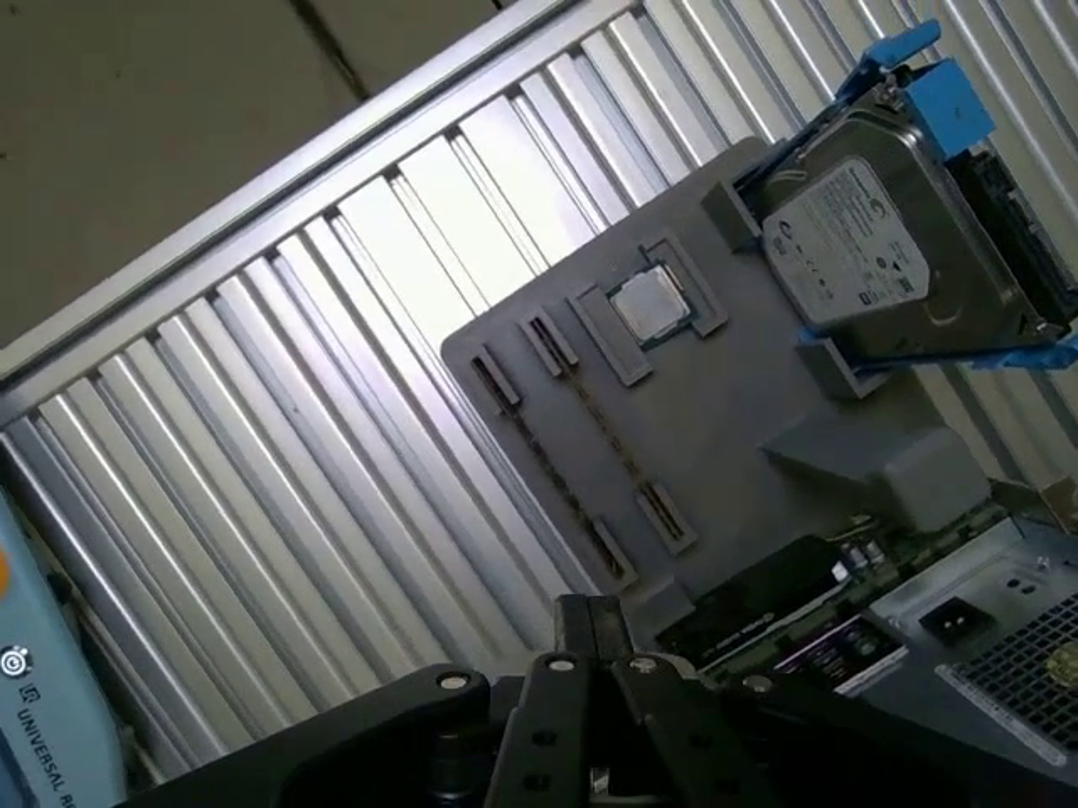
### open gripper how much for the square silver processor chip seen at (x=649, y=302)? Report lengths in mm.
I'd estimate 32 mm.

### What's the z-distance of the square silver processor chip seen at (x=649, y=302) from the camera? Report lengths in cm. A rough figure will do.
I'd estimate 34 cm.

